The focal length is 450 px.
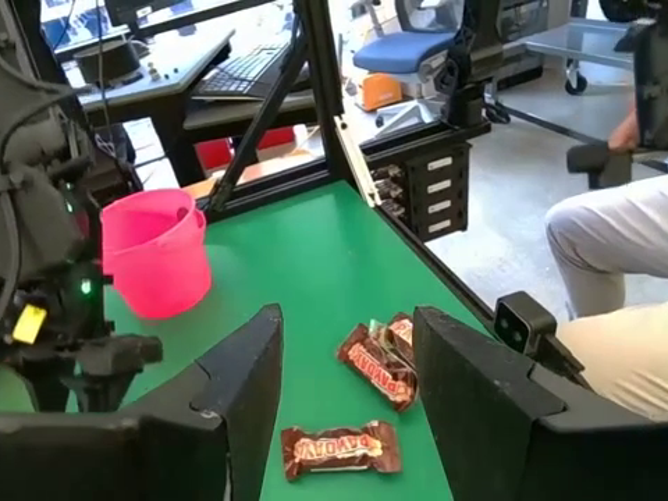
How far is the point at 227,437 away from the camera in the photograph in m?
0.063

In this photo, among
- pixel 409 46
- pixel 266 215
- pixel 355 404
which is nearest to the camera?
pixel 355 404

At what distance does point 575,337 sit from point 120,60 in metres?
1.108

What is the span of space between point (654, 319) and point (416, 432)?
0.399 meters

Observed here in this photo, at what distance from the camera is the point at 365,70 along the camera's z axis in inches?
111.42

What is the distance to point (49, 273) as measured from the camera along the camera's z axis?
0.283 metres

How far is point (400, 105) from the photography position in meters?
3.027

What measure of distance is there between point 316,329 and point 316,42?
0.403m

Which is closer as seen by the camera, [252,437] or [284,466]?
[252,437]

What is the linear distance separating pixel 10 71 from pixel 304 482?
0.368 meters

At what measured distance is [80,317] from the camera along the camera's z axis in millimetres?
307

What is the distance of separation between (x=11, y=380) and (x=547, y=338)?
1.866ft

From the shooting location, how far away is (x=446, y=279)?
0.528 metres

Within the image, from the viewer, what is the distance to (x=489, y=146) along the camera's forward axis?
2598mm

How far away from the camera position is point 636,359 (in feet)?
1.888

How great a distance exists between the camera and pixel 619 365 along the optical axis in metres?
0.582

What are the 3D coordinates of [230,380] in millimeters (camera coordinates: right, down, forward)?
(-16, 20, 69)

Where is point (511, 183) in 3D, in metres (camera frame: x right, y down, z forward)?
(0.850, -0.325, 2.252)

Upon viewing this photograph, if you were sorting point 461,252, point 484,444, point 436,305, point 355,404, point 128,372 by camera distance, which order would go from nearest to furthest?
1. point 484,444
2. point 128,372
3. point 355,404
4. point 436,305
5. point 461,252

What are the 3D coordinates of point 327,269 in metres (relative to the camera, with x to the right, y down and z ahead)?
(-0.009, 0.024, 0.578)

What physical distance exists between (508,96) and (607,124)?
0.707 m

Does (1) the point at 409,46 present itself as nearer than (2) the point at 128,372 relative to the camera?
No

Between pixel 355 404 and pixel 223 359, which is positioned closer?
pixel 223 359
